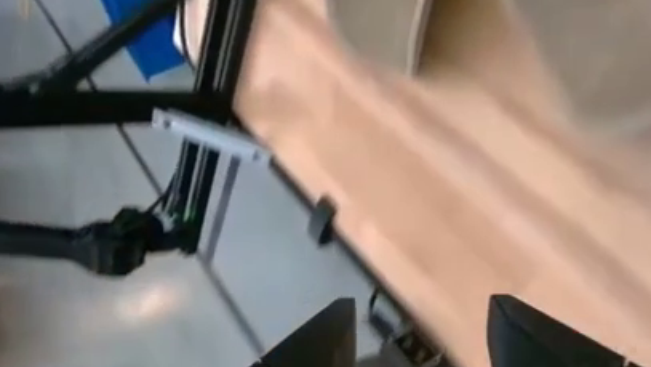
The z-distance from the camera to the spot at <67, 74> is 0.603m.
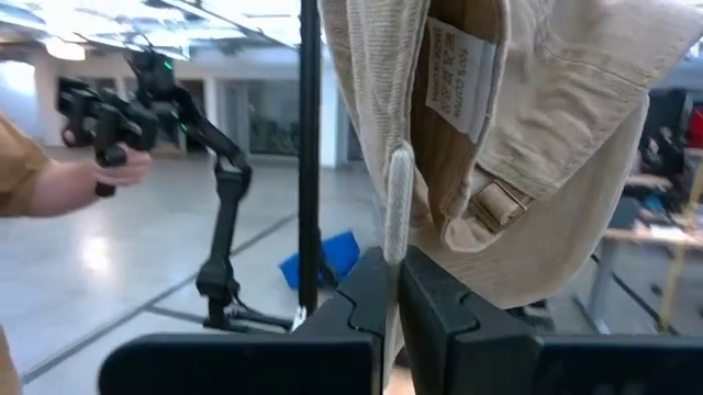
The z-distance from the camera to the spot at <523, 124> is 0.154m.
